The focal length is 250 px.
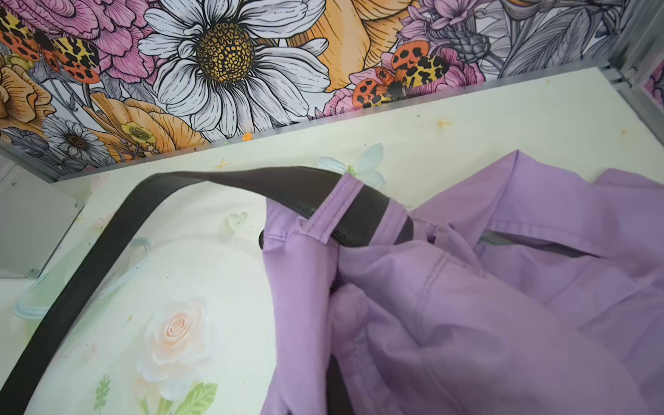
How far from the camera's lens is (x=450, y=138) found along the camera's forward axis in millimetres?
375

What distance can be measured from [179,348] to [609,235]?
47.4cm

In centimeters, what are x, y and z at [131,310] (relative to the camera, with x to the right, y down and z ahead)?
(-29.7, 14.1, 35.3)

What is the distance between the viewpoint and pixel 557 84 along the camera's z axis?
14.90 inches

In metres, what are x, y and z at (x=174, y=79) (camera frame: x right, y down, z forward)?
(-0.274, -0.206, 0.437)

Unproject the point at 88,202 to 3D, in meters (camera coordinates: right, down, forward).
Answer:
(-0.522, -0.011, 0.518)

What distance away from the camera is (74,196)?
54.1 centimetres

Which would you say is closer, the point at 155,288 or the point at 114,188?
the point at 155,288

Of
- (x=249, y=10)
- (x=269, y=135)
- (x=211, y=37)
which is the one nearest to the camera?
(x=249, y=10)

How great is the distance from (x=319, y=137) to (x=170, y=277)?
12.42 inches

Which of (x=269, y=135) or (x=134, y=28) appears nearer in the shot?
(x=134, y=28)

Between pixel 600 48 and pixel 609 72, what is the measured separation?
45mm

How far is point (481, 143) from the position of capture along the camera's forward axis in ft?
1.172

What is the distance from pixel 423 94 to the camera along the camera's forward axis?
1.509 ft

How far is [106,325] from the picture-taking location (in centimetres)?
34.8

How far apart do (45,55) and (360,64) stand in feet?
1.693

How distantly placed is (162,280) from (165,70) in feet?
1.066

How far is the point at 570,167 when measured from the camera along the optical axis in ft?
1.020

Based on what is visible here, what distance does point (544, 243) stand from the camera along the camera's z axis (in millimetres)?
263

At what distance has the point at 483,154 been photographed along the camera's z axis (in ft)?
1.143

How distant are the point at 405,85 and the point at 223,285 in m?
0.414

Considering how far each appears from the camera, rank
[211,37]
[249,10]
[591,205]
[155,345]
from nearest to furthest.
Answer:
[591,205], [155,345], [249,10], [211,37]
